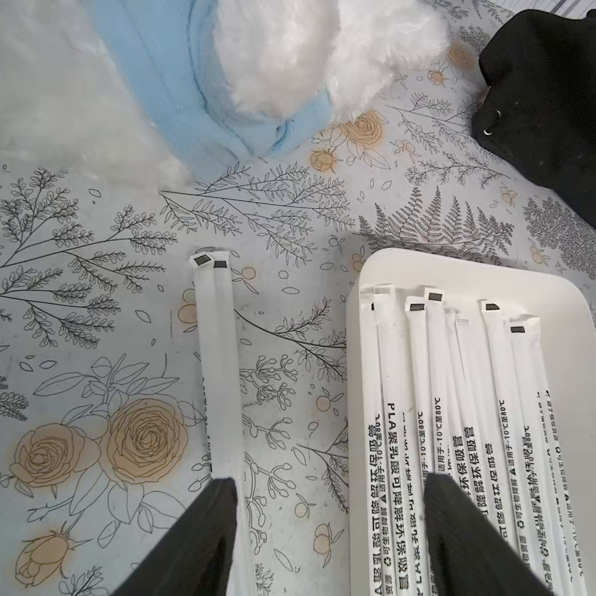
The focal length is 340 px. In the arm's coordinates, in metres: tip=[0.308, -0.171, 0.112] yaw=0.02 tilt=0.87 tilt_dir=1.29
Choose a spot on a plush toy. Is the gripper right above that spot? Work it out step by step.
Plush toy: pixel (145, 94)
Spot straight below the gripper: (265, 462)
Offset right in the picture ≈ -0.070 m
Offset up in the picture ≈ 0.139 m
Picture right, in the arm's axes = (cos(yaw), sin(yaw)) = (cos(0.02), sin(0.02)) = (1.000, 0.020)
Picture up, in the arm's axes = (-sin(yaw), cos(yaw)) = (-0.020, 1.000)
Move = offset right · picture right + offset up · picture up = -0.070 · (1.000, 0.020) + 0.139 · (-0.020, 1.000) = (-0.073, 0.138) m
New position = tip + move = (0.308, -0.171) + (-0.073, 0.138) = (0.235, -0.033) m
Length of the move = √((-0.073)² + 0.138²) = 0.156 m
Lined up (within 0.02 m)? 0.156 ≥ 0.02, so no
